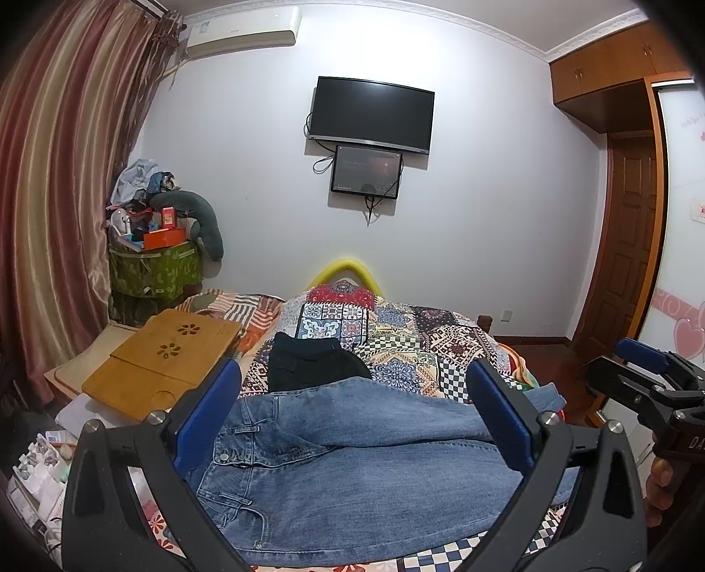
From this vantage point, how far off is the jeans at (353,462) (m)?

0.31 meters

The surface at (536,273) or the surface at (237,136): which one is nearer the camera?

the surface at (237,136)

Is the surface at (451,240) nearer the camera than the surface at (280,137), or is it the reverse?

the surface at (280,137)

